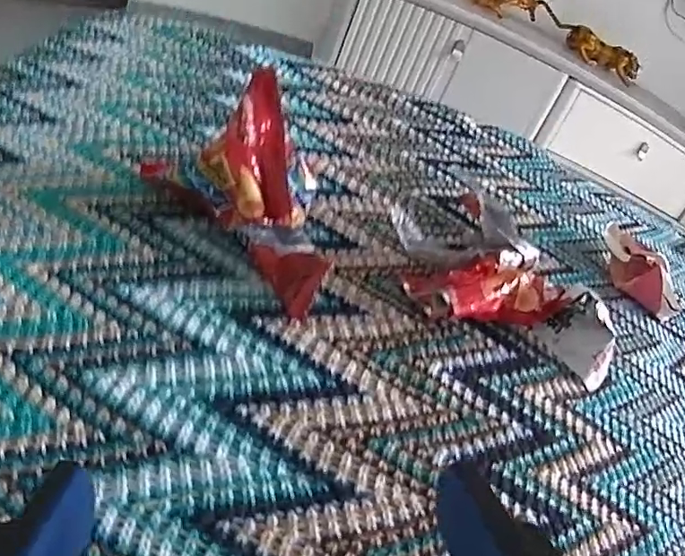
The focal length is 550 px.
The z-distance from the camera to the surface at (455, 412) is twenty-one centimetres.
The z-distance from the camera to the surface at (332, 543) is fifteen centimetres.
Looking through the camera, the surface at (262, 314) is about twenty-one centimetres away.
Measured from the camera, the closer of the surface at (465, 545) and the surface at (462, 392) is the surface at (465, 545).
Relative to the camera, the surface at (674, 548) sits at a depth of nineteen centimetres.
